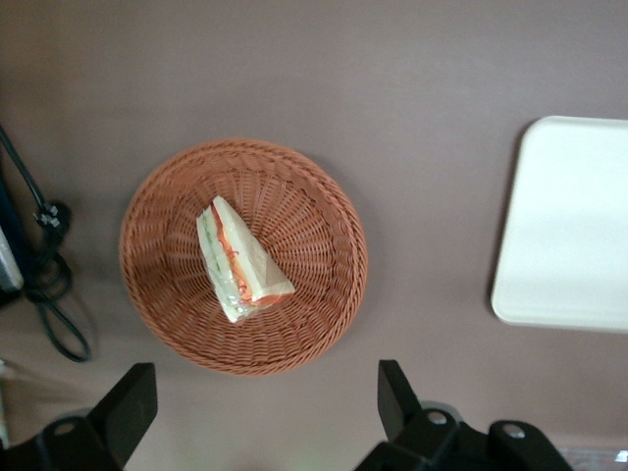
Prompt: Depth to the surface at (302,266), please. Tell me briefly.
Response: The surface at (302,266) appears at a camera distance of 48.9 cm.

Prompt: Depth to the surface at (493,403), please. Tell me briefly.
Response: The surface at (493,403) appears at a camera distance of 55.1 cm.

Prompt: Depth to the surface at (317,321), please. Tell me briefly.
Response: The surface at (317,321) appears at a camera distance of 49.5 cm.

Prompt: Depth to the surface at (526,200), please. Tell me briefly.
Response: The surface at (526,200) appears at a camera distance of 47.2 cm.

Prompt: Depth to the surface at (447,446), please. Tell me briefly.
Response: The surface at (447,446) appears at a camera distance of 9.5 cm.

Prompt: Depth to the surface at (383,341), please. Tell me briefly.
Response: The surface at (383,341) appears at a camera distance of 53.1 cm.

